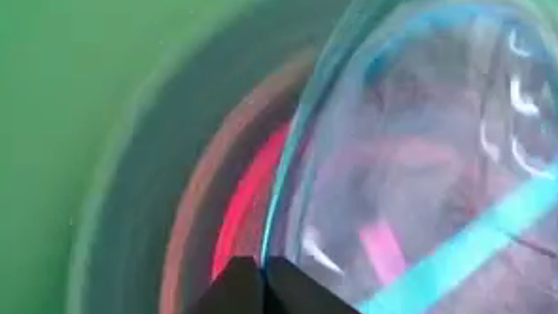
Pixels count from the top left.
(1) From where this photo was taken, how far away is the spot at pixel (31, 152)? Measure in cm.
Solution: 20.9
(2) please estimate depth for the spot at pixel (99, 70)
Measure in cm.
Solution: 22.6
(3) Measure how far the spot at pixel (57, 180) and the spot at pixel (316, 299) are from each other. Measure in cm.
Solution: 15.0
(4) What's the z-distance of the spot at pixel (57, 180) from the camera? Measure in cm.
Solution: 21.1
